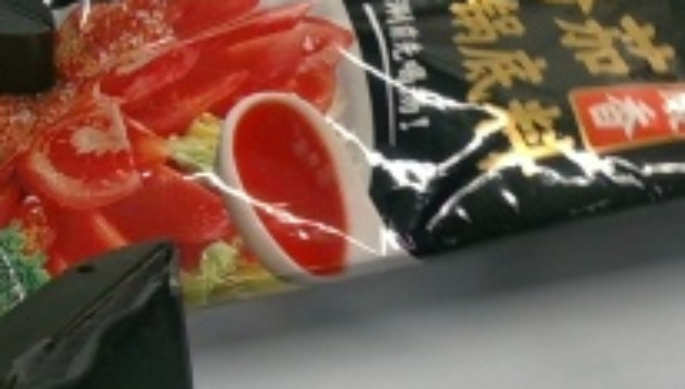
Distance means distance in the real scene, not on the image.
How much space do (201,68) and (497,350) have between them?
0.092 m

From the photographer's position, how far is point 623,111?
0.470 ft

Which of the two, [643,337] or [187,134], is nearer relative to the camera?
[643,337]

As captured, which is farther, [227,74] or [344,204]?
[227,74]

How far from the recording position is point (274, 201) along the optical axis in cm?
14.8

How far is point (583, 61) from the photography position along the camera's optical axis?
0.505ft

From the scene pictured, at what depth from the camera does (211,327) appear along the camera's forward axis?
171 mm

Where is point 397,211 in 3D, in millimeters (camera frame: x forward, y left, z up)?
(142, -11, -3)

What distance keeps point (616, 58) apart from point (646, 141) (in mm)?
24

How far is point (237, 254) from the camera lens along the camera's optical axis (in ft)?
0.466

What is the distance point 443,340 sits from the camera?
0.153m

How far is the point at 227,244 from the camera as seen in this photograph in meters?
0.143

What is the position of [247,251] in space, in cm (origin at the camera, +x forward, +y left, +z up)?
(14.2, 1.7, -1.1)

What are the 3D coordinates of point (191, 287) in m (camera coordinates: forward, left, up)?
(0.145, 0.028, -0.018)

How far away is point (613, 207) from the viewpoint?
0.136 m

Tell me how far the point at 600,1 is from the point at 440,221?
0.070 m

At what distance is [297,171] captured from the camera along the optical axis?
5.96 inches

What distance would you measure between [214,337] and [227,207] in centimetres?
3.7

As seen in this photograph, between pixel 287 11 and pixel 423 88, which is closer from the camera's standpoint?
pixel 423 88

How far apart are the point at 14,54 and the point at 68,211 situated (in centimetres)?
5.2

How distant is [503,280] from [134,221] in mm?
77
